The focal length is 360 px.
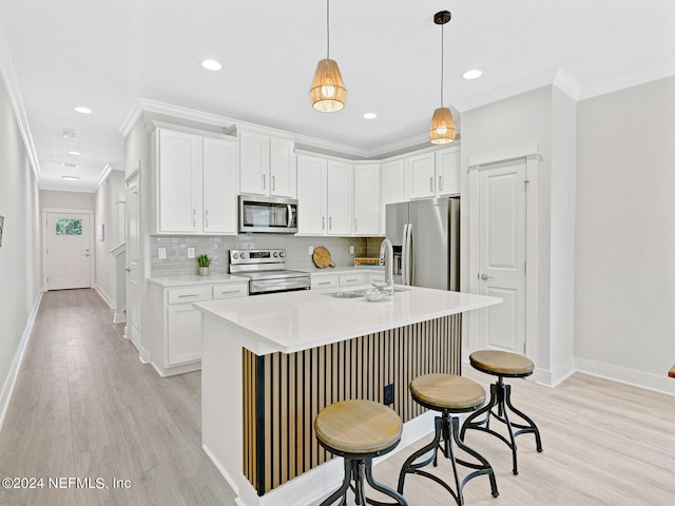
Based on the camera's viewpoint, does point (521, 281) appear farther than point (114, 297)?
No

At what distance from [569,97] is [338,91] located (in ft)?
9.16

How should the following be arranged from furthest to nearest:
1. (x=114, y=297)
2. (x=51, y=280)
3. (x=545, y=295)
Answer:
(x=51, y=280) → (x=114, y=297) → (x=545, y=295)

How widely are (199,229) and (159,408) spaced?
1.82 metres

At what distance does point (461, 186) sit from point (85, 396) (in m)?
4.01

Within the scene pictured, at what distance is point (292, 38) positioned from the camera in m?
2.60

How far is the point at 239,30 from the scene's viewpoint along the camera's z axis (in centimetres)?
249

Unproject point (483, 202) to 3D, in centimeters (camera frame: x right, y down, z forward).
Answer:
(147, -51, 368)

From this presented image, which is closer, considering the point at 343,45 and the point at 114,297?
the point at 343,45

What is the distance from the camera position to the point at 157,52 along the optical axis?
2.76 meters

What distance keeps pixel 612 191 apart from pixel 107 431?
4527 mm

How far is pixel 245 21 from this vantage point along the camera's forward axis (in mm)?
2398

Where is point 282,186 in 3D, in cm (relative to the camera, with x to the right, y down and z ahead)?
(-69, -83, 454)

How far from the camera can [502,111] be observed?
3.52 meters

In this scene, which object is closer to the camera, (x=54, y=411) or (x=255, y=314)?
(x=255, y=314)

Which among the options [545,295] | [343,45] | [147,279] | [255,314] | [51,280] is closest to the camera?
[255,314]

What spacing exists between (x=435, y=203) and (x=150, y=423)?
3343mm

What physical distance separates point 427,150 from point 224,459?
3877 mm

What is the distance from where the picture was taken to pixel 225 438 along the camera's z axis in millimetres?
2000

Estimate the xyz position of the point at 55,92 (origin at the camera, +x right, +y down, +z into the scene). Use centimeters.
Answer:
(-270, -154, 349)

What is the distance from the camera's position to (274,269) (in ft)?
15.8

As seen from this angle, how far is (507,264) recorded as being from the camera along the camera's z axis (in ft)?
11.5

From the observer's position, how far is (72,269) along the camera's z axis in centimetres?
970
